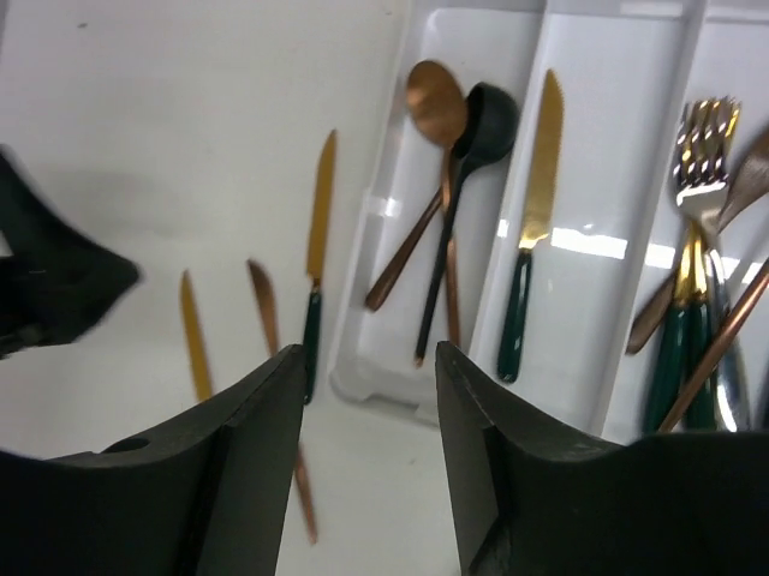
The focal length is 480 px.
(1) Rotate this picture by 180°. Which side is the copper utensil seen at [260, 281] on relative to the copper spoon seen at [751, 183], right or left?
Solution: Right.
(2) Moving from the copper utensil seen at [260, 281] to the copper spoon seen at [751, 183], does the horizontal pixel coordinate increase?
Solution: Yes.
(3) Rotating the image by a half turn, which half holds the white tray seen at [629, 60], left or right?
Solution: Left.
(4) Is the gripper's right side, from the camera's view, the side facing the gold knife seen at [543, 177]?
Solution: Yes.
